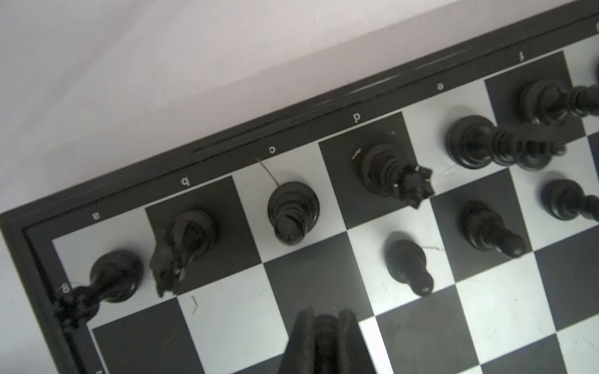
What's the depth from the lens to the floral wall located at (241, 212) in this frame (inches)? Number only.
Not in view
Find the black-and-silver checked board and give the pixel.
(494, 304)
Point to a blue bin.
Not in the image
